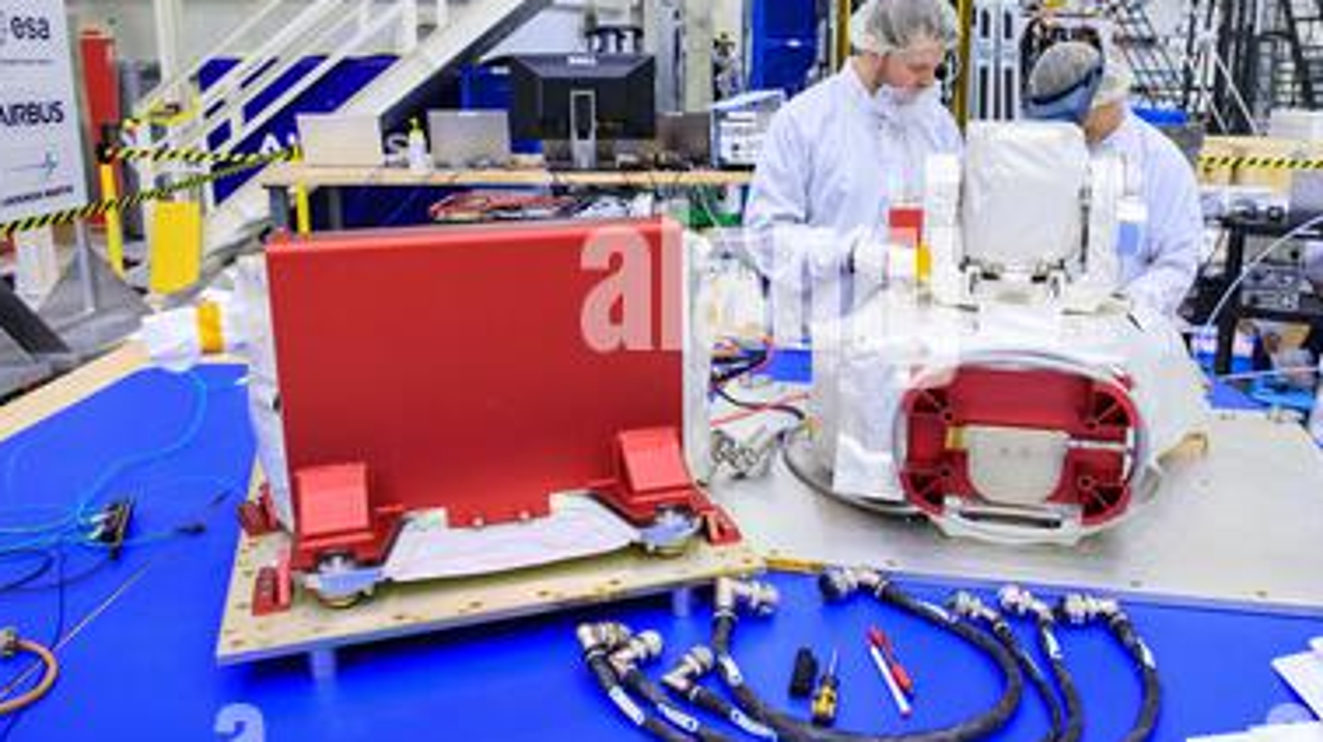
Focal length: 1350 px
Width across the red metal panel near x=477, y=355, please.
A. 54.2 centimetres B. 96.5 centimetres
A
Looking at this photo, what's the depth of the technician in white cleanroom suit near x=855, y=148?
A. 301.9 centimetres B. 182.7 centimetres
A
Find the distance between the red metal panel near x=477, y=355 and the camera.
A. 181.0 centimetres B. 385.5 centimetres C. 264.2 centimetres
A
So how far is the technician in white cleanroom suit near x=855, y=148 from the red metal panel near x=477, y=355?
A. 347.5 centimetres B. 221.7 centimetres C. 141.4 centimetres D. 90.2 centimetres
C
